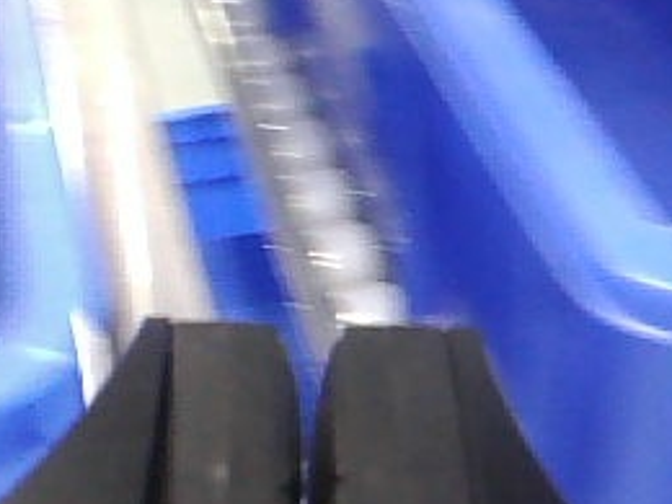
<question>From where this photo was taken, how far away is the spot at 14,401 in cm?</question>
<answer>23.2</answer>
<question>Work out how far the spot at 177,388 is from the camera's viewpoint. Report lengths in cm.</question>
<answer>10.9</answer>
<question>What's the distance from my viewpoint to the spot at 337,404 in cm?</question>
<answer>10.7</answer>
